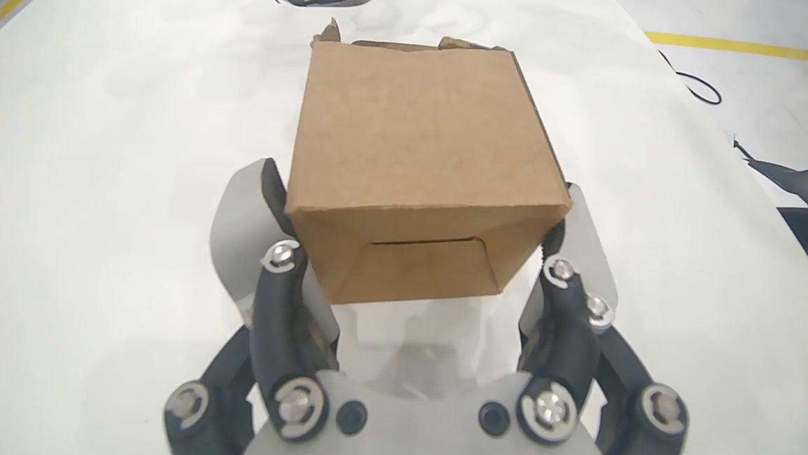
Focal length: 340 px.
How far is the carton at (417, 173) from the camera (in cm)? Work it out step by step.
Actual span ≈ 7.8 cm
Opposite edges: (292, 163), (565, 185)
Span in pixels = √((565 - 292)² + (185 - 163)²) = 274 px
Distance = focal length × actual span / span in pixels = 340 × 7.8 / 274 = 9.7 cm
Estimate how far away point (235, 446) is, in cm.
6.4
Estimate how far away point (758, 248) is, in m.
0.19
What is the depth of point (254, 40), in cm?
26.0
